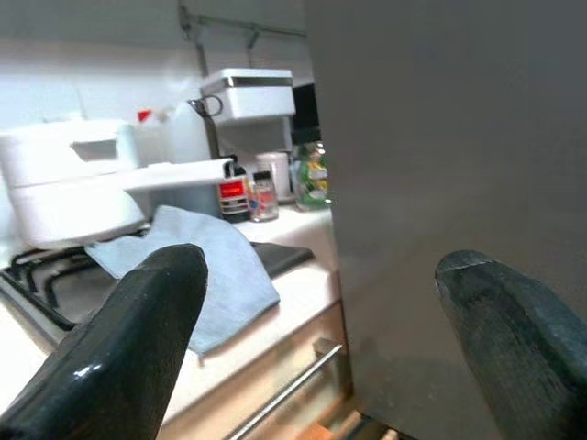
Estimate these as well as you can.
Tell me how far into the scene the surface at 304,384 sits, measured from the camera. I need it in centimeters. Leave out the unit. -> 39.4
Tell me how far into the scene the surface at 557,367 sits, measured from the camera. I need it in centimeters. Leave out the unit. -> 6.0
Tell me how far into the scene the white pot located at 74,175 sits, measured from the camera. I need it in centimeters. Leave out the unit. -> 53.4
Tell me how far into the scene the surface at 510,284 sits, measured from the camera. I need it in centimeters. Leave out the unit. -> 7.5
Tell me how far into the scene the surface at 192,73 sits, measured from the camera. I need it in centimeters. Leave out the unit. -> 93.0
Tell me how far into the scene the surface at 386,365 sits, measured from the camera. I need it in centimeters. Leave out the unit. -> 38.1
